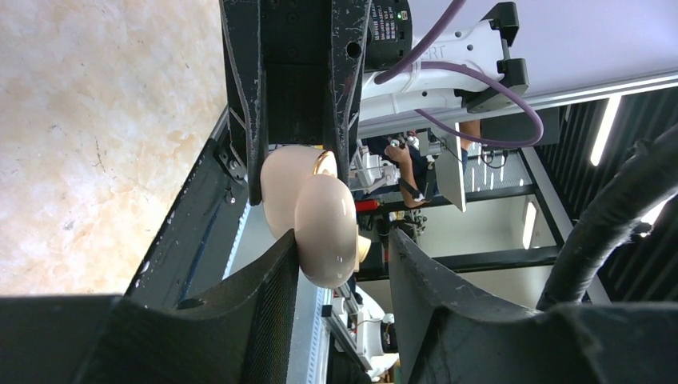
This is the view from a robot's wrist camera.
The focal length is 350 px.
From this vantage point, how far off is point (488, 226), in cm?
Looks like 520.0 cm.
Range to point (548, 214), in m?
It's roughly 4.738 m from the lens.
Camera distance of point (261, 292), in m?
About 0.082 m.
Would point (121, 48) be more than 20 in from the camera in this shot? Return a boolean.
False
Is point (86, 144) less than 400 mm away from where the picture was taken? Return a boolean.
True
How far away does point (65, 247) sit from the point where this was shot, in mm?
268 mm or so.
